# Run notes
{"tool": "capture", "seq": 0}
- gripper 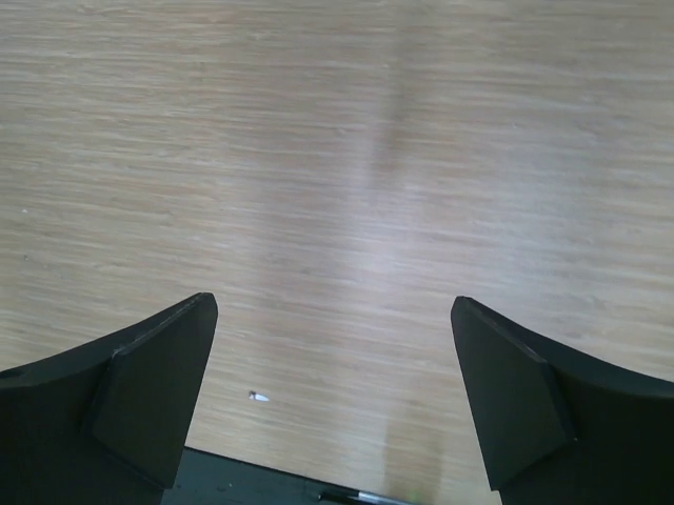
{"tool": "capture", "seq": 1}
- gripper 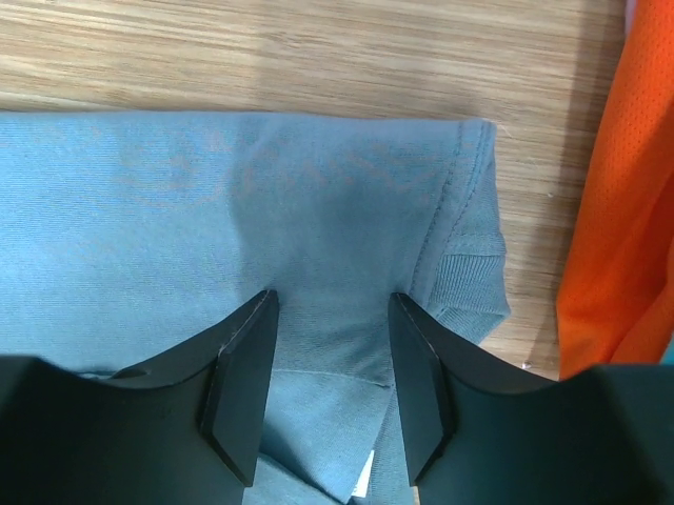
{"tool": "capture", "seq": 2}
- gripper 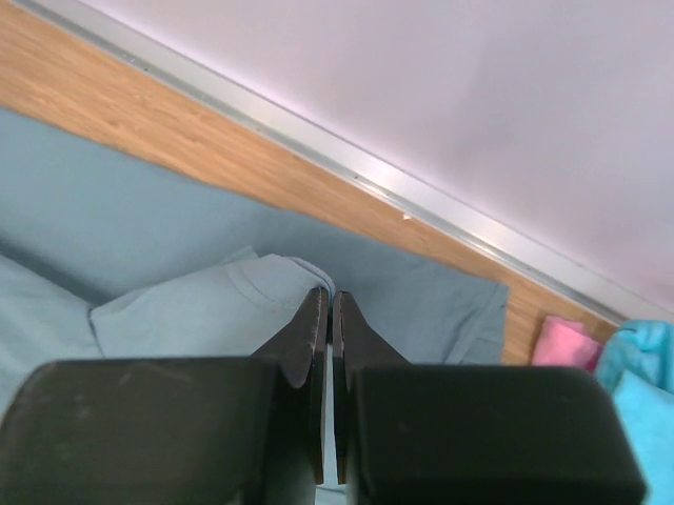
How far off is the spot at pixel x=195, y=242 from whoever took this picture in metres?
Approx. 0.336 m.
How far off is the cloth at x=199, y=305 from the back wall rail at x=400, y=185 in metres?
Approx. 0.189 m.
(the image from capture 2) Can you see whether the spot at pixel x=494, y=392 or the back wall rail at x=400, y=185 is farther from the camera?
The back wall rail at x=400, y=185.
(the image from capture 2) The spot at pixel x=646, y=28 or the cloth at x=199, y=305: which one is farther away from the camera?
The cloth at x=199, y=305.
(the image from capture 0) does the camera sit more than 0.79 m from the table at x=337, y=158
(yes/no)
No.
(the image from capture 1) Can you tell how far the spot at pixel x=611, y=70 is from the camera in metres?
Approx. 0.131 m.
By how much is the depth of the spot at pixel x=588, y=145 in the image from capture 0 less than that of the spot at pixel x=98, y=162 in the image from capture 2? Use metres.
0.056 m.
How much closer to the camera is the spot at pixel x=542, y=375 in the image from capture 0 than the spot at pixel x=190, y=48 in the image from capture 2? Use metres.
0.264 m.
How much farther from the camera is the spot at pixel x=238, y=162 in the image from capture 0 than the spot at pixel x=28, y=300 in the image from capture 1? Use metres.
0.203 m.
